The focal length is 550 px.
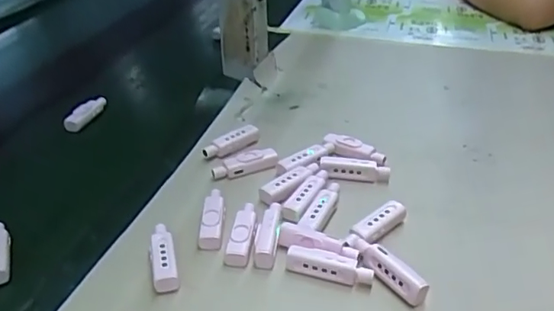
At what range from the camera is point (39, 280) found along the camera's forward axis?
14.06 inches

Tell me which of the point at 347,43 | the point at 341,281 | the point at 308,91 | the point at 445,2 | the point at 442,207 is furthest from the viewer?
the point at 445,2

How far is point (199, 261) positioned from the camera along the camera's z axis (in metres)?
0.375

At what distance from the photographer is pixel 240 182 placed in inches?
17.72

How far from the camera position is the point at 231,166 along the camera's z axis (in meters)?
0.450

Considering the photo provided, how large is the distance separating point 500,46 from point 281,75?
30.1 cm

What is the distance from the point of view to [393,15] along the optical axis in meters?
0.797

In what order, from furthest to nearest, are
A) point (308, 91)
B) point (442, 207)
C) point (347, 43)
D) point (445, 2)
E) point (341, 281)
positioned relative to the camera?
point (445, 2)
point (347, 43)
point (308, 91)
point (442, 207)
point (341, 281)

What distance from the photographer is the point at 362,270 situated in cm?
34.6

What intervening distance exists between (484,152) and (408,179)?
8.5 centimetres

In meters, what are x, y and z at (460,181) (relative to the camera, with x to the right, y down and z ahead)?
(0.149, 0.021, 0.442)

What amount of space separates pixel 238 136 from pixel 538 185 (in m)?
0.251

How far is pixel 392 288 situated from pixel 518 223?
12.8cm

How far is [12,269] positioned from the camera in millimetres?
370

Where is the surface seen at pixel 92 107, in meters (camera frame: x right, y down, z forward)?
(-0.189, -0.049, 0.561)

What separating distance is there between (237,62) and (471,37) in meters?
0.326

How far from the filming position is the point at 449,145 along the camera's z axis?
1.590 ft

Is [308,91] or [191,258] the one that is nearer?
[191,258]

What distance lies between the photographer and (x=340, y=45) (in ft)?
2.392

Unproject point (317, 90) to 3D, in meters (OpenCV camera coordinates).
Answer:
(0.044, -0.072, 0.598)

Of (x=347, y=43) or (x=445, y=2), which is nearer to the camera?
(x=347, y=43)

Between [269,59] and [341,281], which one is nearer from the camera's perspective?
[341,281]

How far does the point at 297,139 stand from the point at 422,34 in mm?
295
